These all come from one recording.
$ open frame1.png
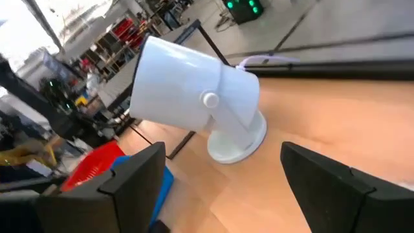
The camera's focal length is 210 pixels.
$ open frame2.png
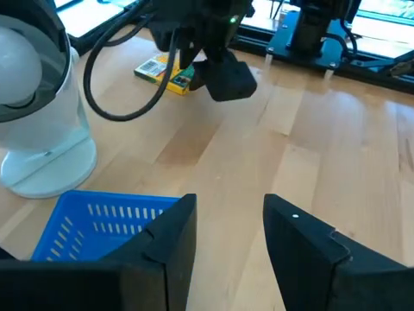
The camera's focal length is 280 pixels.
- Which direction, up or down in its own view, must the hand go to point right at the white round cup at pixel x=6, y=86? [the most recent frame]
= up
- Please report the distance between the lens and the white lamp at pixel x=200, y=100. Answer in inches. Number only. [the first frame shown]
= 9.3
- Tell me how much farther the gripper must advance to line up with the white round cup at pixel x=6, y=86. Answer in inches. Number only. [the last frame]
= 4.6
